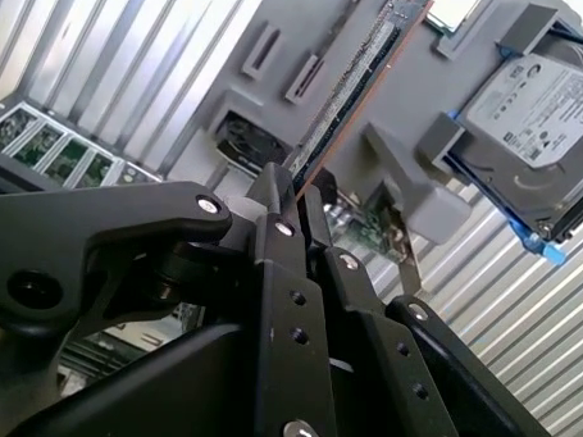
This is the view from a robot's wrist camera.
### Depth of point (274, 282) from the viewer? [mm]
92 mm

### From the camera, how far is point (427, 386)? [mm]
86 mm

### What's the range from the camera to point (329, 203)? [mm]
347 mm

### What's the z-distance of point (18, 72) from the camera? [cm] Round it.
36 cm

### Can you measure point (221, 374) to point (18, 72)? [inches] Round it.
14 in

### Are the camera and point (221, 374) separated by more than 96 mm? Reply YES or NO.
NO

